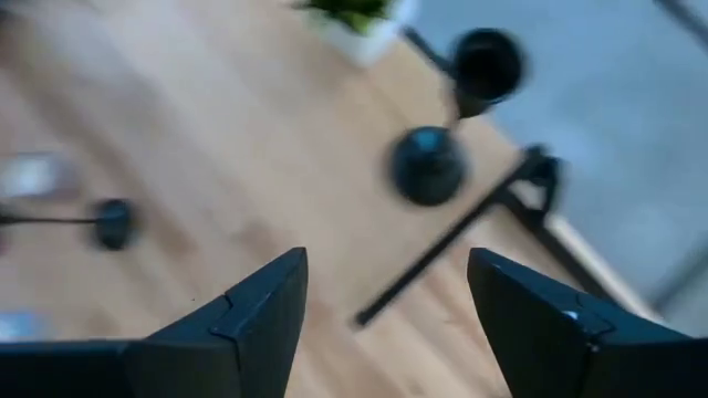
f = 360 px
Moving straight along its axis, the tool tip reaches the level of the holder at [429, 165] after 195 mm.
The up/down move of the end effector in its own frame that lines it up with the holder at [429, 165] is 21 mm down.
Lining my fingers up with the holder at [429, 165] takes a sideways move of 46 mm to the right.
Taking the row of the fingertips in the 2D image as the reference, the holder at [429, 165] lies above it.
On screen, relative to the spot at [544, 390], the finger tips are higher.
